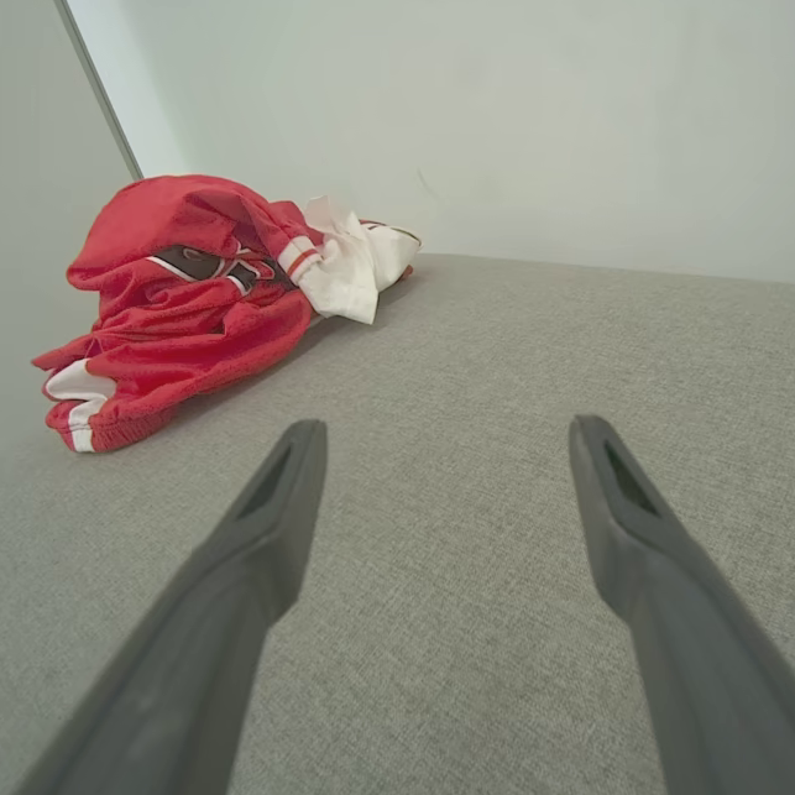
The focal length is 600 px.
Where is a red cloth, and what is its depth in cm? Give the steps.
Pixel: (202, 322)
Edges: (133, 441), (232, 182)
Apparent span = √((232 - 133)² + (441 - 182)²) = 277 px
Real span ≈ 16.2 cm
Depth = focal length · real span / apparent span = 600 · 16.2 / 277 = 35.1 cm
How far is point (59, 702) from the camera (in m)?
0.219
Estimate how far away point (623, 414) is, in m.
0.255
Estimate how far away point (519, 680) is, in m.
0.172
